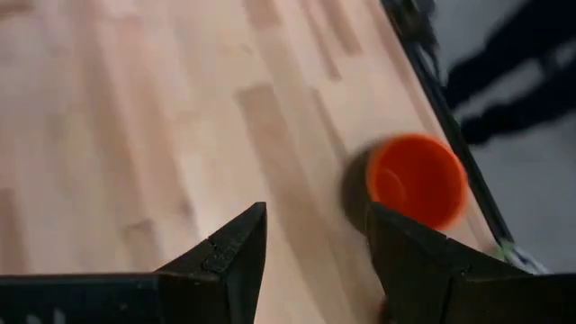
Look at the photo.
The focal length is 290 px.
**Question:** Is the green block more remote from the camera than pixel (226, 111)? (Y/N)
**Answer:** I don't see any green block in this image.

